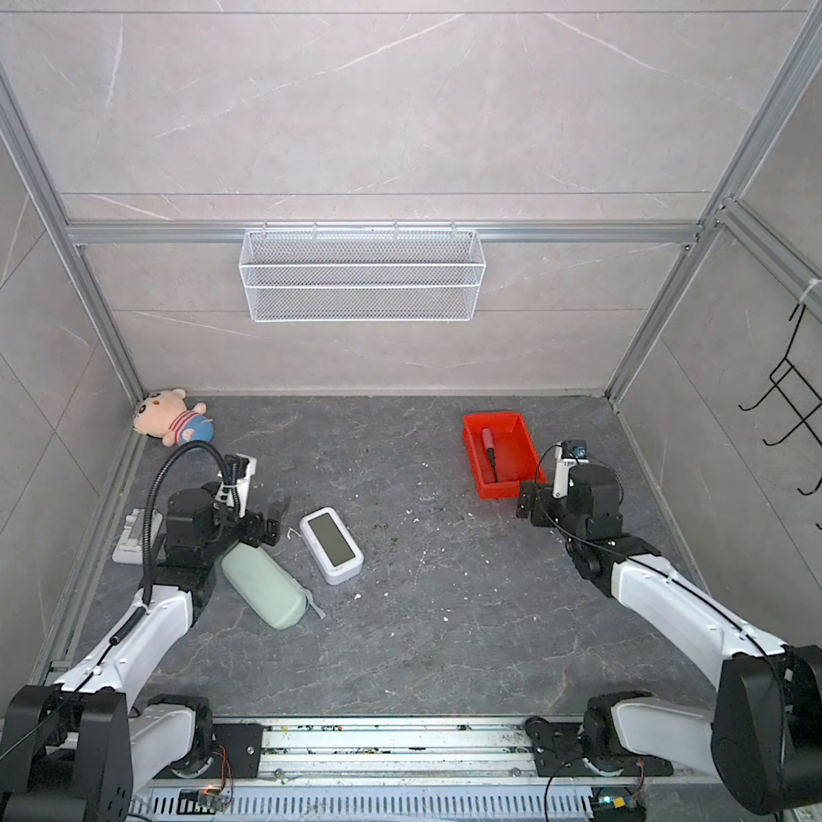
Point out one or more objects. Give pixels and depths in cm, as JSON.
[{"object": "white wire mesh basket", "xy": [282, 283], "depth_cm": 90.2}]
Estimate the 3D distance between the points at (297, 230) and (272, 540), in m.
0.558
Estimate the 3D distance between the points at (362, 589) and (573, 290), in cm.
75.2
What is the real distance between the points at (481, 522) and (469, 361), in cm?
40.3
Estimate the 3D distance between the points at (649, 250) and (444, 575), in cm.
75.6
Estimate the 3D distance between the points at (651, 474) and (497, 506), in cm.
40.5
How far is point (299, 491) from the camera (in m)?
1.055
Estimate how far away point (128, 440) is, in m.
1.212
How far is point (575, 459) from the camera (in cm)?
76.1
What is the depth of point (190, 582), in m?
0.619
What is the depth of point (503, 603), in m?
0.903
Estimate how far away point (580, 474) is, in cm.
69.5
